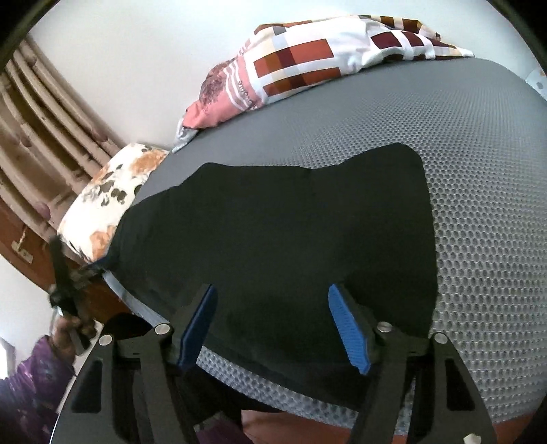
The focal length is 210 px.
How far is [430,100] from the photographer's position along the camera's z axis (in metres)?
0.18

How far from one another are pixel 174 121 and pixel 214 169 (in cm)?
69.7

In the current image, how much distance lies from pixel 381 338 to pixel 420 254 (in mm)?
74

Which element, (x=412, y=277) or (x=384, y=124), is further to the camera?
(x=384, y=124)

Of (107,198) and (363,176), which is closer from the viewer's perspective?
(363,176)

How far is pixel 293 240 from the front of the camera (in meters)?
0.17

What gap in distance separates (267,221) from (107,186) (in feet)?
2.93

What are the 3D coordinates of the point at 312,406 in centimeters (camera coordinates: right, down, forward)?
(2.5, 11.0, 9.5)

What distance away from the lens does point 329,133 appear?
0.25 meters

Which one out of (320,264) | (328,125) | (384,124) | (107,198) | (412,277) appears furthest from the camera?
(107,198)

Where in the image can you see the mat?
[478,171]

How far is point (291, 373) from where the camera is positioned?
0.11 meters

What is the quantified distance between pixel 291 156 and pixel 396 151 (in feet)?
0.44

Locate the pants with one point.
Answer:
(274, 225)

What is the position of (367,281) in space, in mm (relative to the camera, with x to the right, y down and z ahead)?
(59, 32, 118)

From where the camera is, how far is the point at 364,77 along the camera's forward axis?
30.4cm

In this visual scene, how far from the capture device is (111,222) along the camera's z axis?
0.64 meters

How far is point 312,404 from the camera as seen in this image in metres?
0.10

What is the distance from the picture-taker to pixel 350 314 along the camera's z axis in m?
0.09
